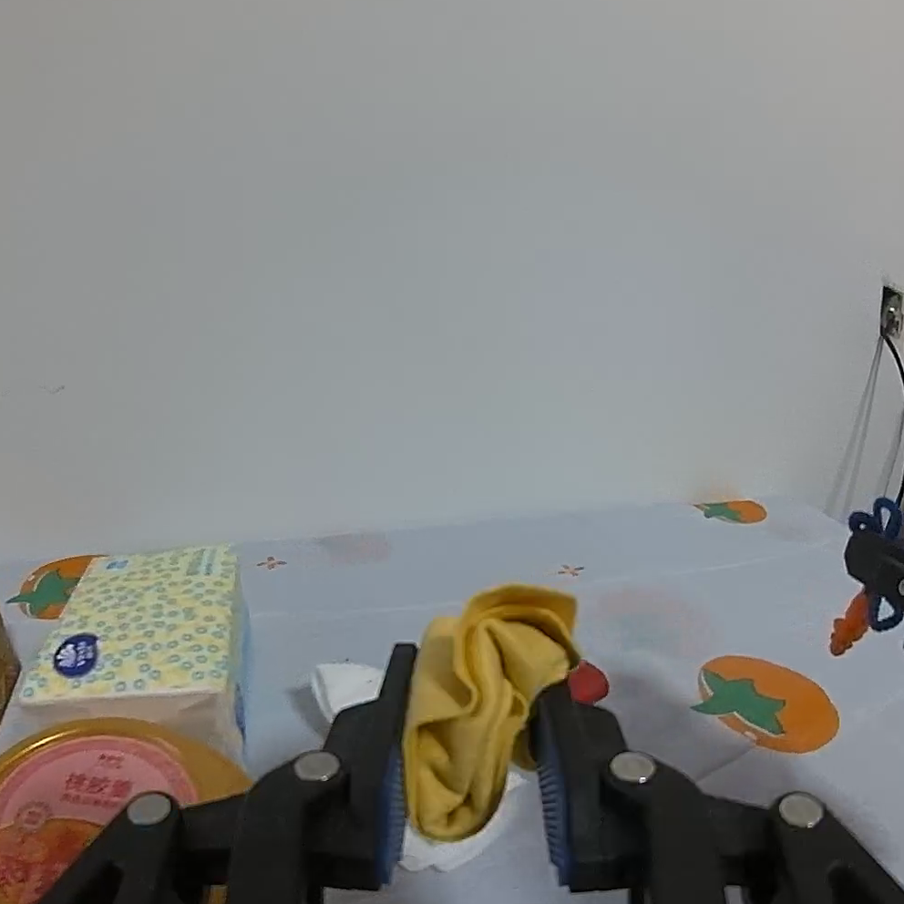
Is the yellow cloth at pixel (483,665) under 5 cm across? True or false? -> True
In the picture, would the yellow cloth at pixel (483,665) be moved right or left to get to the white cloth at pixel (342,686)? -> left
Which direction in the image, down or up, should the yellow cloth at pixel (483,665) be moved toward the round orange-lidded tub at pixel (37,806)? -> down
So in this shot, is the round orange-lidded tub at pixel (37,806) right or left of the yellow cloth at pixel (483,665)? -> left
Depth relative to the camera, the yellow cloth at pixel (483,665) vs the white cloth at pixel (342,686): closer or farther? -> closer
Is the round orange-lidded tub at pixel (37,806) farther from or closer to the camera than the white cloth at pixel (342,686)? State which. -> closer
